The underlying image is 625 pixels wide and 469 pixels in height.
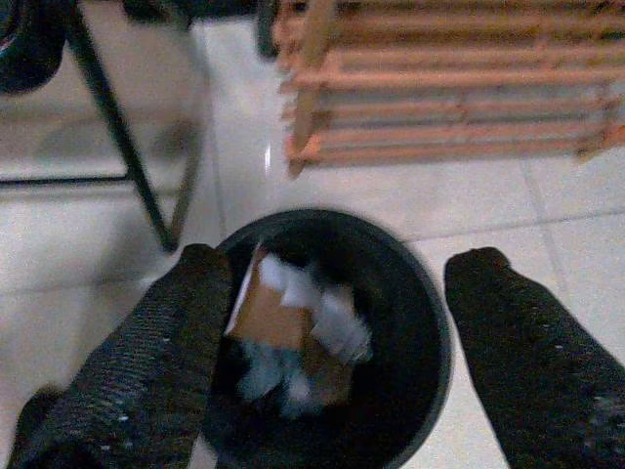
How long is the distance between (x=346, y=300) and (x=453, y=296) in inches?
16.82

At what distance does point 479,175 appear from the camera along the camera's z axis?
0.68 meters

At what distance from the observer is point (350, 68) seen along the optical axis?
414 mm

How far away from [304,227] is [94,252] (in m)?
0.37

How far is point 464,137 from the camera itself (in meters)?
0.66

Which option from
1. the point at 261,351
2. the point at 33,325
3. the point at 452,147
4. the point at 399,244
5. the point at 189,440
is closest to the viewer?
the point at 189,440

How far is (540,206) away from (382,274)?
0.40m

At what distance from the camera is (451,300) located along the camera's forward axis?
0.10 m

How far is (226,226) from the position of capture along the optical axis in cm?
61.9

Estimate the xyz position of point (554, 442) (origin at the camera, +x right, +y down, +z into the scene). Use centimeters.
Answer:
(3.7, 3.3, 6.1)

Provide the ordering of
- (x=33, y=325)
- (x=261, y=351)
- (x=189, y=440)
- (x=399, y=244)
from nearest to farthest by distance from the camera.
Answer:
(x=189, y=440)
(x=399, y=244)
(x=261, y=351)
(x=33, y=325)

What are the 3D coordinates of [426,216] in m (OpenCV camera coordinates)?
(0.186, -0.022, 0.650)

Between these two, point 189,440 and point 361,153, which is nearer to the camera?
point 189,440

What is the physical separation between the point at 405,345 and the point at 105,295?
431 mm

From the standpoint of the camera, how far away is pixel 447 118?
669 millimetres

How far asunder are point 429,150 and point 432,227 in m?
0.13

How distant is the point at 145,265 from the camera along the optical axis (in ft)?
1.94

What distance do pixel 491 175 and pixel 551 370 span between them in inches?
26.91

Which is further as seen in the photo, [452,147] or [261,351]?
[452,147]

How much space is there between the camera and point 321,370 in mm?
499

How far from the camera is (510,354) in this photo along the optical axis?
7.4 cm

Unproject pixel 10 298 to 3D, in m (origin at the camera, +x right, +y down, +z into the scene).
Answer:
(-0.438, 0.099, 0.565)
